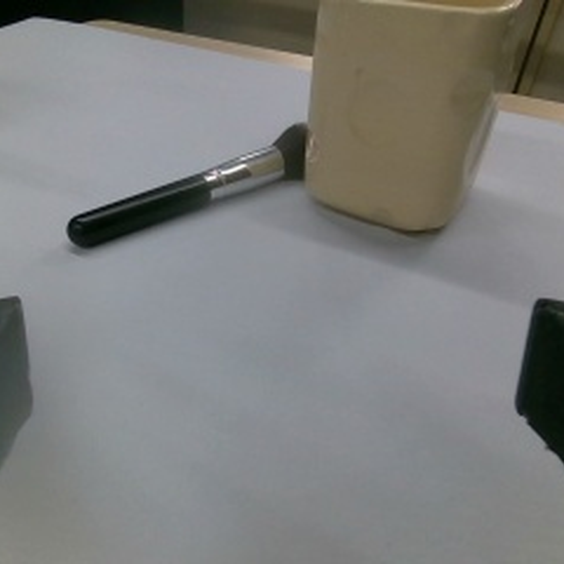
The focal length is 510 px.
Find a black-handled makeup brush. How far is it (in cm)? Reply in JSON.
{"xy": [273, 163], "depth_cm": 29.9}
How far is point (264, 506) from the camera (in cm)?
16.1
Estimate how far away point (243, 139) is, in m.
0.355
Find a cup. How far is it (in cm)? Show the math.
Location: (412, 55)
Opposite edges: (312, 103), (492, 117)
Size in pixels = sqrt((492 - 312)^2 + (117 - 103)^2) = 181 px
Physical size: about 8.2 cm
Distance = focal length * physical size / size in pixels = 510 * 8.2 / 181 = 23.1 cm
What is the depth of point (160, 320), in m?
0.224
